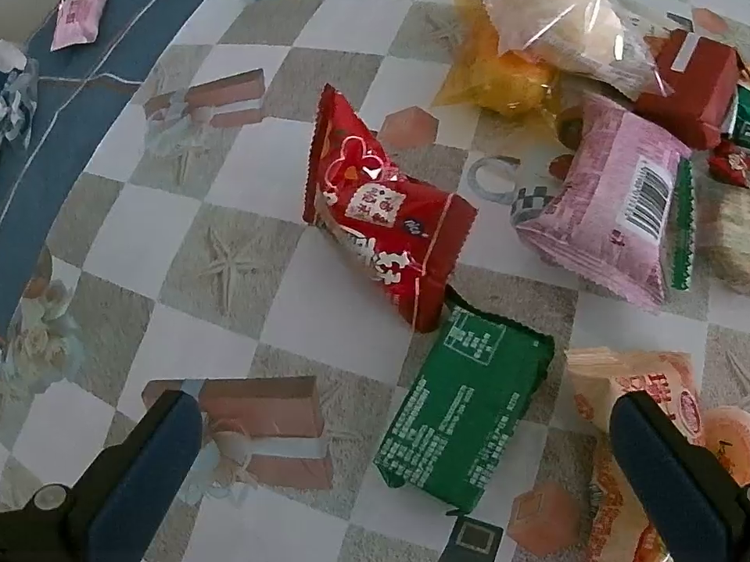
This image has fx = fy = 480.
1. Would shifting the green packet near (469, 416) a little to the right in the picture bring it closer to the pink packet near (618, 197) there?
Yes
2. Would moving the pink packet near (618, 197) leftward in the camera view bring it horizontally closer to the green packet near (469, 416)?
Yes
3. Would a line sliding down from the top of the photo reach the pink packet near (618, 197) before the green packet near (469, 416)?
Yes
